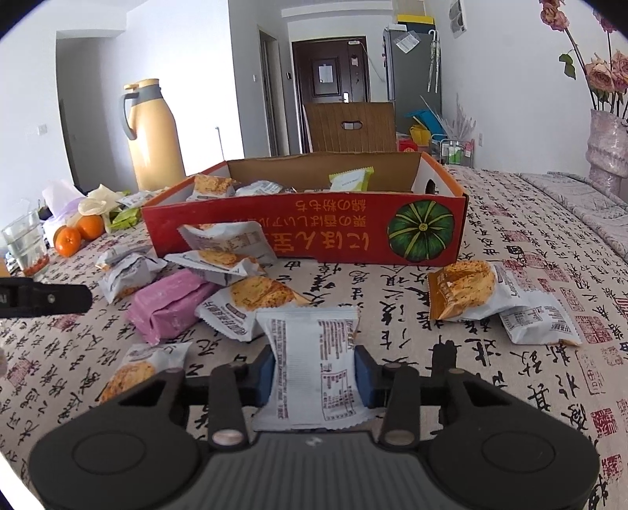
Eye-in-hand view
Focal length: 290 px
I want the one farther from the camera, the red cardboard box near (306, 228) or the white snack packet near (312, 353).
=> The red cardboard box
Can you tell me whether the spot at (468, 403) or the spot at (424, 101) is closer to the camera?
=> The spot at (468, 403)
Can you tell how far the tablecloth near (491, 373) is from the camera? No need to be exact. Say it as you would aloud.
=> One hundred fifty-two millimetres
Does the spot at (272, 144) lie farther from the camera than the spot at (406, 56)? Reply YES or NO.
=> YES
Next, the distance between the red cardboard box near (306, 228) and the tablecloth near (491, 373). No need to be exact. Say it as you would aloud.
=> One hundred eighty-eight millimetres
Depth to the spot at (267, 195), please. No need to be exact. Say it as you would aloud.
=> Two hundred thirty-nine millimetres
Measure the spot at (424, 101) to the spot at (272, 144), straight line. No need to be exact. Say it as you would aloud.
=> One thousand nine hundred sixty-three millimetres
